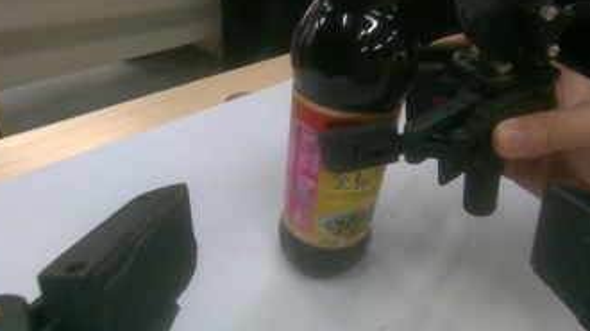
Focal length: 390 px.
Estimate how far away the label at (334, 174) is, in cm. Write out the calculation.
Real span ~ 5.5 cm
Edges: (287, 165), (380, 184)
Span in the image = sqrt((380 - 287)**2 + (184 - 165)**2) = 95 px
Depth = focal length * real span / span in the image = 390 * 5.5 / 95 = 22.6 cm
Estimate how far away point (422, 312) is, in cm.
26.0
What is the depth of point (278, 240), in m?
0.29
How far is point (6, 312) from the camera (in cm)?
5.5
